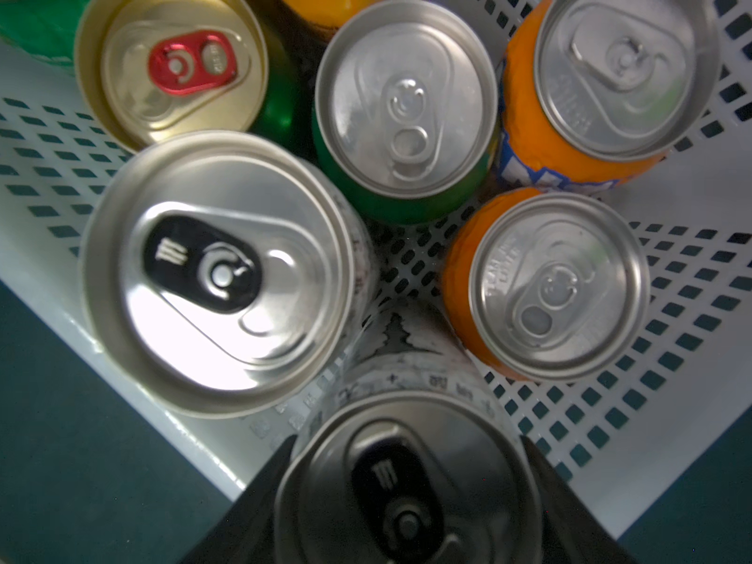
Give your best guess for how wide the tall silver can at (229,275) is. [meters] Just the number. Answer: 0.054
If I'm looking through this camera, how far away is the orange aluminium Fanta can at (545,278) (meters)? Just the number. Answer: 0.098
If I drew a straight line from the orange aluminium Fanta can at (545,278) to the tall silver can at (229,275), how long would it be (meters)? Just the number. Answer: 0.087
